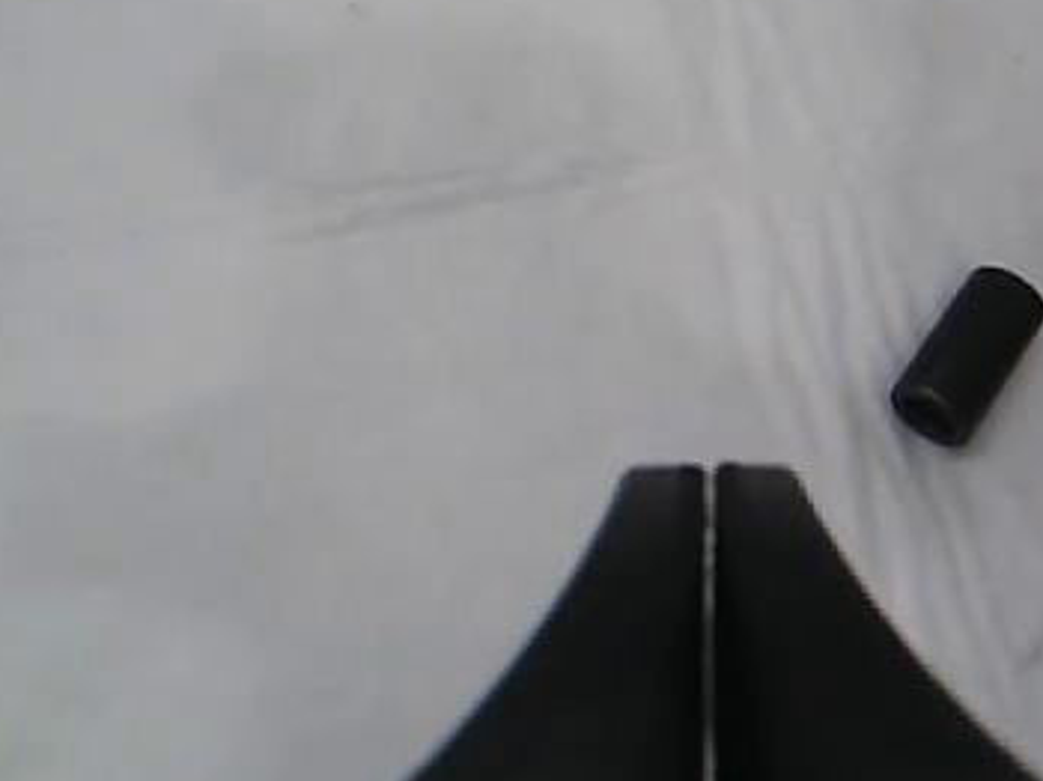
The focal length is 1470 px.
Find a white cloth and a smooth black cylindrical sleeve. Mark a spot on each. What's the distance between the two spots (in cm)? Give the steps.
White cloth: pixel (412, 31), depth ~ 30.7 cm
Smooth black cylindrical sleeve: pixel (969, 359), depth ~ 28.5 cm
Offset in the image plane ~ 13.0 cm
Depth offset = 30.7 - 28.5 = 2.2 cm
Straight-line distance = sqrt(offset in the image plane**2 + depth offset**2) = sqrt(13.0**2 + 2.2**2) = 13.2 cm
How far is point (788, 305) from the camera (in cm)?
29.8
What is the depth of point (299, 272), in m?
0.281
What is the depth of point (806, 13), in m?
0.327
